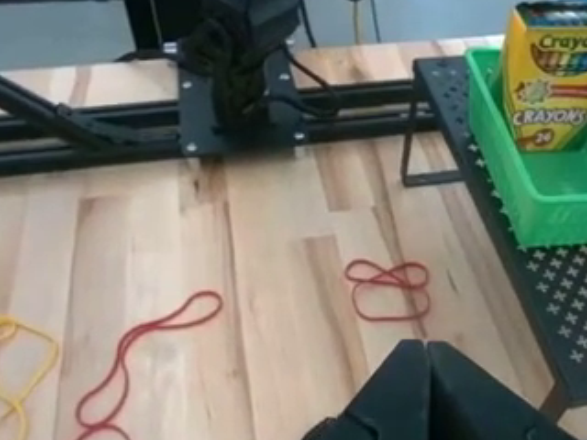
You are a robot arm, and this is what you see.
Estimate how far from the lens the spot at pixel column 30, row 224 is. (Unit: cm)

~57.6 centimeters

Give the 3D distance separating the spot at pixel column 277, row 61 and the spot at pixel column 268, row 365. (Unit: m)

~0.375 meters

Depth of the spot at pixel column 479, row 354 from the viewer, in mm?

~456 millimeters

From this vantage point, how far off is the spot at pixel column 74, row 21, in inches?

~33.9 inches

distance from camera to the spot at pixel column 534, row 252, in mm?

~350 millimeters

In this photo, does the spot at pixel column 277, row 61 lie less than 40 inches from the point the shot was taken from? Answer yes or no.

yes

